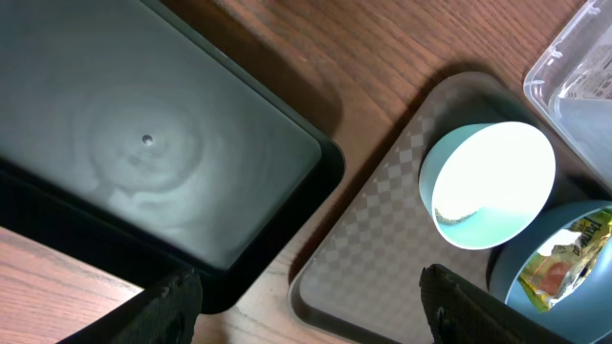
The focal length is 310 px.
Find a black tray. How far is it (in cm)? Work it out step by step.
Location: (97, 63)
Edges: (94, 265), (196, 33)
Span in pixels = sqrt((196 - 94)^2 + (265 - 33)^2) = 253 px
True span ≈ 19.2 cm
Depth = focal length * true span / span in pixels = 310 * 19.2 / 253 = 23.5 cm
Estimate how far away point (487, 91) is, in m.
0.283
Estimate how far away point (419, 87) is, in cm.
27.6
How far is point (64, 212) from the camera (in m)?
0.249
